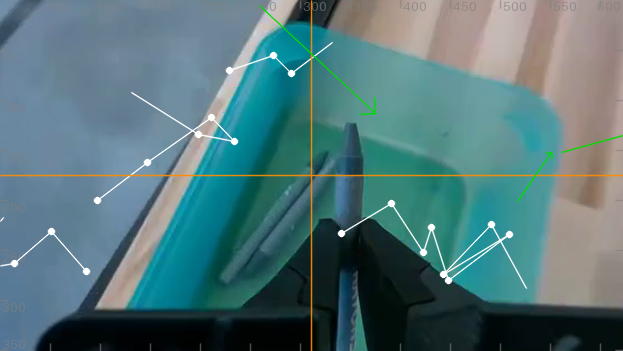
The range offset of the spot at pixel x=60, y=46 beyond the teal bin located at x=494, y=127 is 89.0 cm.
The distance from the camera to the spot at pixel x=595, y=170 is 21.6 cm.
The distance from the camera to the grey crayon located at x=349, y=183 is 9.8 cm.
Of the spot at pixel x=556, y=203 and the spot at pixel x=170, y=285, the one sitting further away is the spot at pixel x=556, y=203.
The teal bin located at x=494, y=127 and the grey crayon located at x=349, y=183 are 11.5 cm apart.
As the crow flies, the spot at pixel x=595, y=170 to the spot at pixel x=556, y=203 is 3.5 cm.
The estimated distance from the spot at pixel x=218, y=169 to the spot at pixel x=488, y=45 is 20.6 cm.
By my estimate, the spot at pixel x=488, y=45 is 25.3 cm from the camera.
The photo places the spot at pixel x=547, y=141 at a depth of 15.2 cm.
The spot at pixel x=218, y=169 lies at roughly 17.4 cm from the camera.
